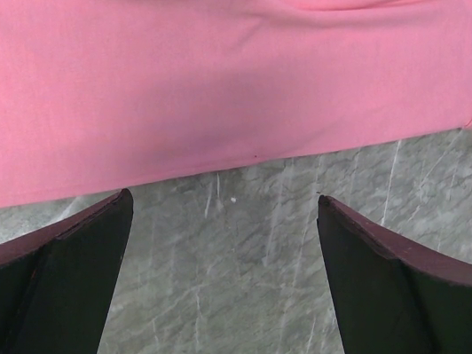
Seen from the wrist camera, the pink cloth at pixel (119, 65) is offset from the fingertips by 6.5 cm to the left.
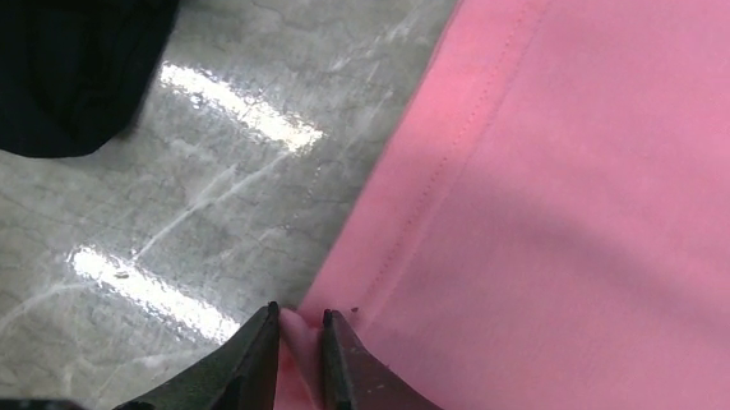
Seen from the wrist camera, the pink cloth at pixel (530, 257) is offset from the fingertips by 6.8 cm to the right.
